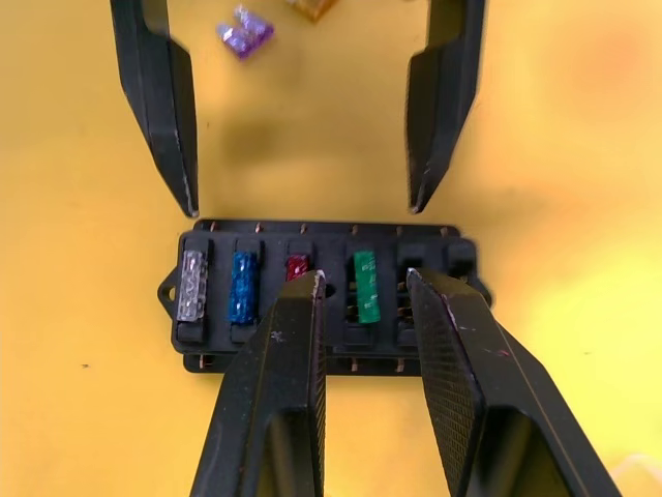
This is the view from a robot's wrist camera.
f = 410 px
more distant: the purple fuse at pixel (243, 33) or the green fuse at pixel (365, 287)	The purple fuse.
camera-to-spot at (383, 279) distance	12.1 cm.
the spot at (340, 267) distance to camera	12.2 cm.
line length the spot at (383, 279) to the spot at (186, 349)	6.1 cm.
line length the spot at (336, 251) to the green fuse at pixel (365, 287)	1.4 cm.
